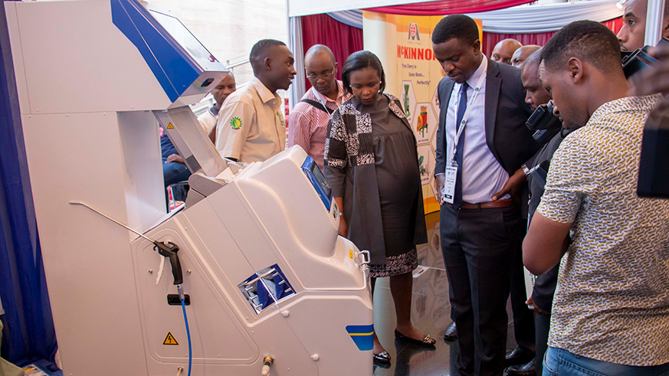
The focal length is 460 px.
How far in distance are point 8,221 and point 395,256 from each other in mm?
1824

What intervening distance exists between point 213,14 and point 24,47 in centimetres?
395

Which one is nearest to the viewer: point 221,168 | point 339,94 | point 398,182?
point 221,168

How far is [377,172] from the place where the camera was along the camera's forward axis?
2.16 m

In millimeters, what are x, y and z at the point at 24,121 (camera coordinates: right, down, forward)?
(-905, -195, 1336)

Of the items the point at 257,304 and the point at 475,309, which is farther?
the point at 475,309

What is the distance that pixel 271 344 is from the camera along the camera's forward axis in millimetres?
1380

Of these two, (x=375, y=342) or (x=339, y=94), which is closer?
(x=375, y=342)

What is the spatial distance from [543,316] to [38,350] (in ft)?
7.50

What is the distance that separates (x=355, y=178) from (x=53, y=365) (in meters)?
1.70

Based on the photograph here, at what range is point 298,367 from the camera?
54.9 inches

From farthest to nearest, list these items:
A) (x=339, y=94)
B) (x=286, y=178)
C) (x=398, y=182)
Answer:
(x=339, y=94), (x=398, y=182), (x=286, y=178)

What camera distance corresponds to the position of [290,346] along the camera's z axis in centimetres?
138

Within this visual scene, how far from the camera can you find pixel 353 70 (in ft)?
7.02

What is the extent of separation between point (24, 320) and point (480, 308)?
2117mm

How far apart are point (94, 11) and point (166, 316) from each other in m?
0.91

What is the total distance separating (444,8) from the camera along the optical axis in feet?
13.5

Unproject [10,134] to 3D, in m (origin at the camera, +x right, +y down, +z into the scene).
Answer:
(-1.46, -0.24, 2.06)

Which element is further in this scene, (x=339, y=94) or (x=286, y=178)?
(x=339, y=94)

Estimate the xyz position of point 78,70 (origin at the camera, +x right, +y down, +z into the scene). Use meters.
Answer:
(-0.73, -0.34, 1.30)

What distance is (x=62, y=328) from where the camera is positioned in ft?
4.78

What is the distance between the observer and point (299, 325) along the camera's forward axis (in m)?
1.36

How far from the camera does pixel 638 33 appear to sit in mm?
1604
